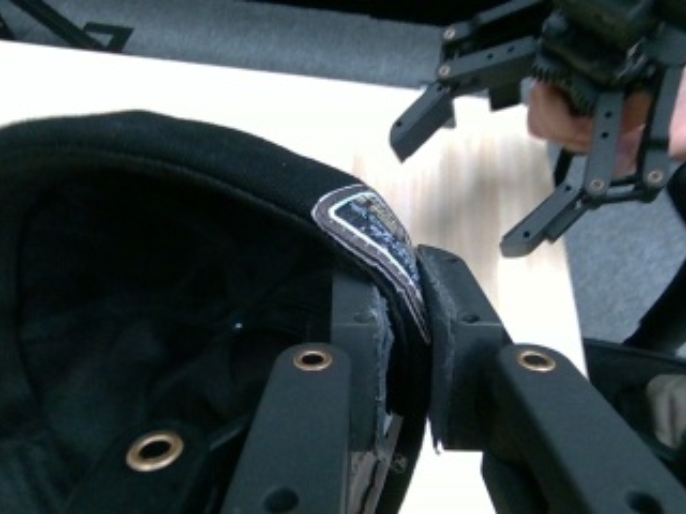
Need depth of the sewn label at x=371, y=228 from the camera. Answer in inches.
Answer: 3.5 in
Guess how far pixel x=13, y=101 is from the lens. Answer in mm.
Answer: 349 mm
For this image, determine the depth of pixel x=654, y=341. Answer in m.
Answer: 0.506 m
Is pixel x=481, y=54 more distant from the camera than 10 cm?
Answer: yes
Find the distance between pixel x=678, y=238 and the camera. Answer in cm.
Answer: 115.6 cm
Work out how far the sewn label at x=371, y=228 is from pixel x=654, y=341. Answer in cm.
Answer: 54.8 cm
